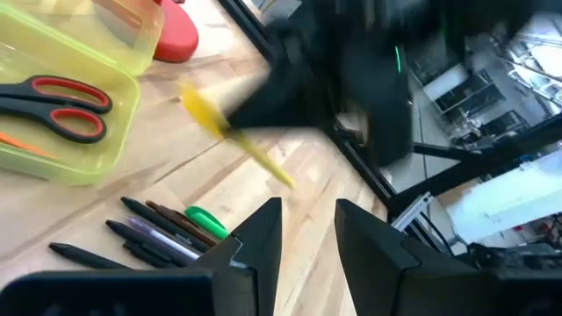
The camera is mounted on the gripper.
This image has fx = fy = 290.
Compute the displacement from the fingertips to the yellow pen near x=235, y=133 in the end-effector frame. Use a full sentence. The yellow pen near x=235, y=133 is 5 cm to the left, 0 cm up and 11 cm forward.
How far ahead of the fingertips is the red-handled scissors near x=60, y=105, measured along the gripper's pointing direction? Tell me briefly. 17 cm forward.
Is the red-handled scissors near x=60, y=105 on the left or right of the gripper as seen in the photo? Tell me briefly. The red-handled scissors near x=60, y=105? left.
